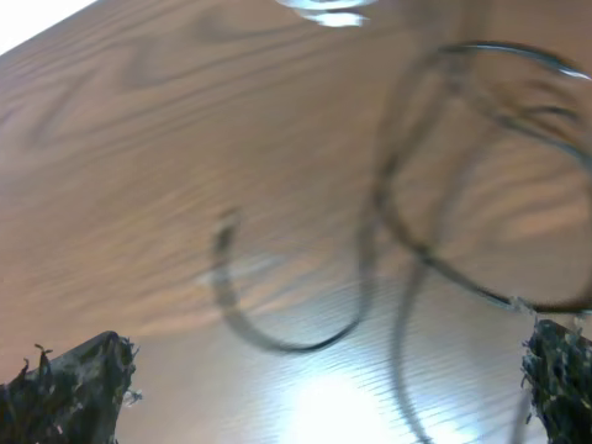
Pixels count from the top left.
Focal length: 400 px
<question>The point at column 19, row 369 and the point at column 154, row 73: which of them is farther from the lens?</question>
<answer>point at column 19, row 369</answer>
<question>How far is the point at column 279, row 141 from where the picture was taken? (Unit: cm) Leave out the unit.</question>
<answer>37</answer>
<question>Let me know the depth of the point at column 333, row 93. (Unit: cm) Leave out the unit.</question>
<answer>35</answer>
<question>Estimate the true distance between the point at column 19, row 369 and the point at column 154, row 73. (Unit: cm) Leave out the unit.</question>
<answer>37</answer>
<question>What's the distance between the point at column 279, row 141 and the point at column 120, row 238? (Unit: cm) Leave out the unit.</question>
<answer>20</answer>
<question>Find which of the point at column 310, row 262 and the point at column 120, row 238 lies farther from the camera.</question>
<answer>point at column 120, row 238</answer>
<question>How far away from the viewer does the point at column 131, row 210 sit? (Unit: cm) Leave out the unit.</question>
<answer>42</answer>
